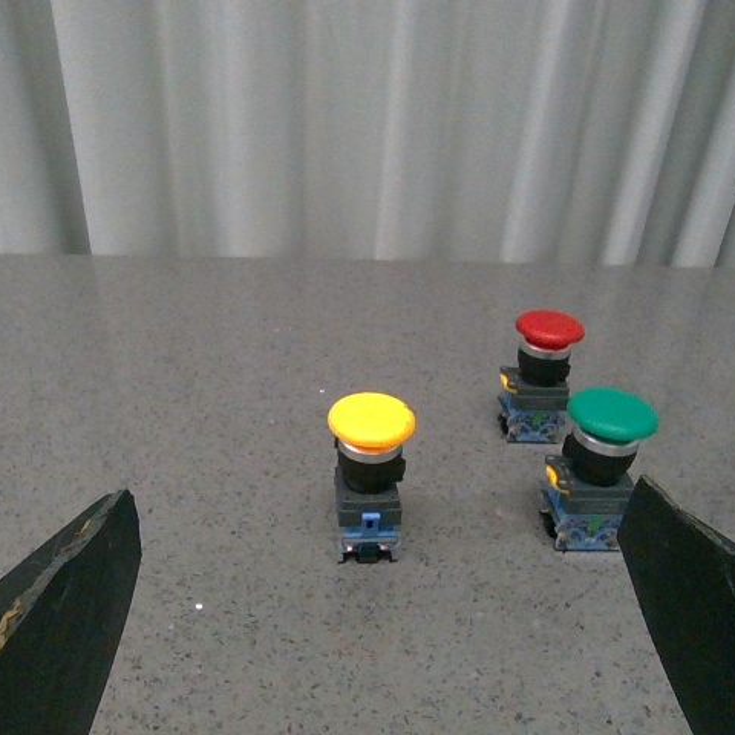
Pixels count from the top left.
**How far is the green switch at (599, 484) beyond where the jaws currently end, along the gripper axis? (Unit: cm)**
Something like 13.8 centimetres.

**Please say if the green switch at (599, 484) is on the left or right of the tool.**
I'd say right.

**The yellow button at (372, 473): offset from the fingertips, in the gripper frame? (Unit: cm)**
Shift 1.5 centimetres right, 10.5 centimetres down and 13.3 centimetres forward.

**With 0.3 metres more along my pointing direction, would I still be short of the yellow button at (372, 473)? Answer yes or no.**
No

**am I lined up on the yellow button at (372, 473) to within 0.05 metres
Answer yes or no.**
No

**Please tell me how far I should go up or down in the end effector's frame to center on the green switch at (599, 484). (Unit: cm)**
The up/down offset of the green switch at (599, 484) from the tool axis, in the end effector's frame, is 11.6 centimetres down.

